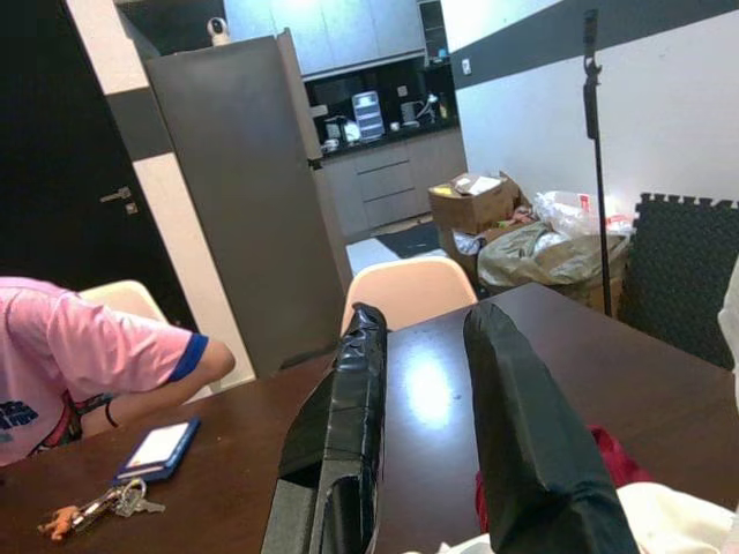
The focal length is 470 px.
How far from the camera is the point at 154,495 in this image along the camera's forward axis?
18.38 inches

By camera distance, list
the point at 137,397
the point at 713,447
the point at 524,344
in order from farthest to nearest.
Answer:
the point at 137,397
the point at 713,447
the point at 524,344

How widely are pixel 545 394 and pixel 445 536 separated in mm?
331

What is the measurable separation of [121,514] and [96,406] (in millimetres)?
373

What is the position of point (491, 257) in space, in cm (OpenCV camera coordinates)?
(44.1, -7.3, 176.8)

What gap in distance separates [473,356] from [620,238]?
178.8cm

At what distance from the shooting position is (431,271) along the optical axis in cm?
84.6

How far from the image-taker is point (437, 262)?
0.847 metres

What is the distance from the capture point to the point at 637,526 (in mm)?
271

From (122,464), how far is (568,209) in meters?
1.646

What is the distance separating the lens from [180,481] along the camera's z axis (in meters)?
0.479

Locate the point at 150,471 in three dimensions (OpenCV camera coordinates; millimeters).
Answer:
(-236, 205, 490)

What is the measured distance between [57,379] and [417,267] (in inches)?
23.73

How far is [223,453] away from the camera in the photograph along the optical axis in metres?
0.511

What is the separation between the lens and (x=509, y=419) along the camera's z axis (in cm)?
6.8

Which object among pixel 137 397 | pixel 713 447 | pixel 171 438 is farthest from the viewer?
pixel 137 397

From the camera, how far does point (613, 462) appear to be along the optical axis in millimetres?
334

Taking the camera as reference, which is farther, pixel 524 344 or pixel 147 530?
pixel 147 530

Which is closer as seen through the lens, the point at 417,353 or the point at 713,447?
the point at 713,447

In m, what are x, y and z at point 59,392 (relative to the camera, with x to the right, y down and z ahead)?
(-0.481, 0.176, 0.709)

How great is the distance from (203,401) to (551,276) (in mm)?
1291

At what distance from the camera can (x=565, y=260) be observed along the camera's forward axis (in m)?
1.628
